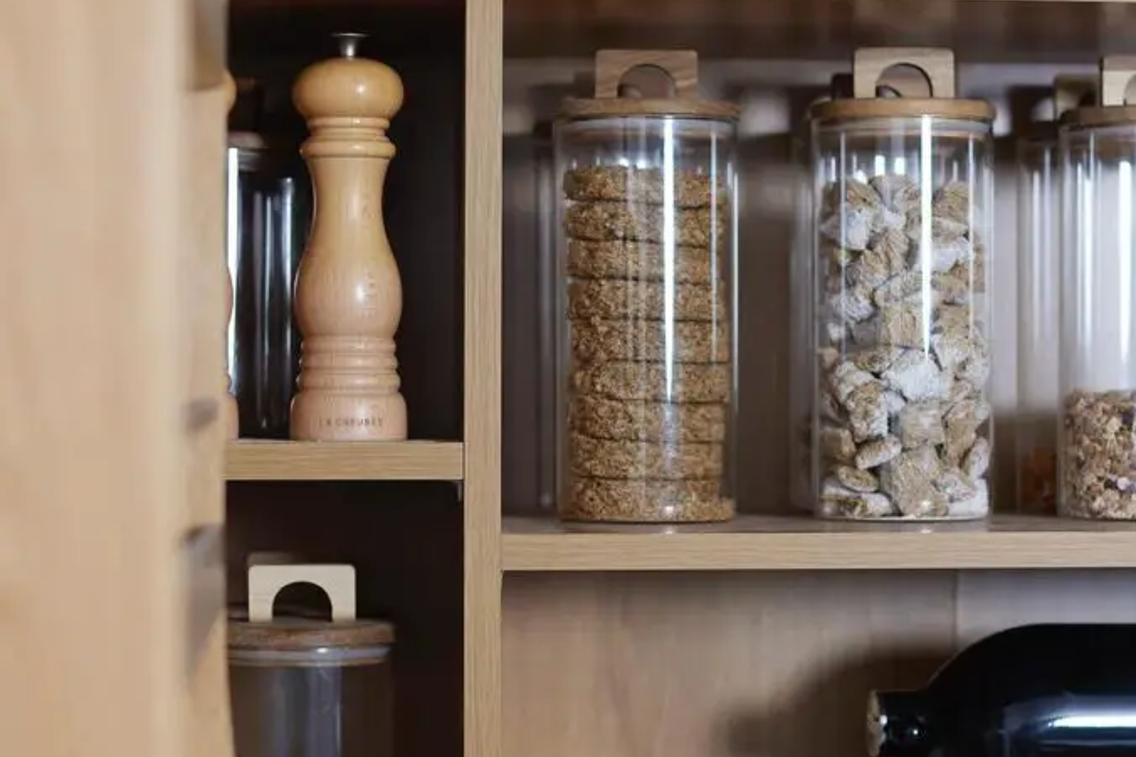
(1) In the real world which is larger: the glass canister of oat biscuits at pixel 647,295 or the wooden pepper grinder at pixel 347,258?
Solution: The glass canister of oat biscuits
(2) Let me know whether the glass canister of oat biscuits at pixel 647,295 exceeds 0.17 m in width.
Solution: No
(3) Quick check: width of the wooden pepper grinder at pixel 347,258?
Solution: Around 0.05 m
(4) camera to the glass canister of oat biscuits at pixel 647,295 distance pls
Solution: Around 1.83 m
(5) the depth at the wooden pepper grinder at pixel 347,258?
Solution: Around 1.79 m
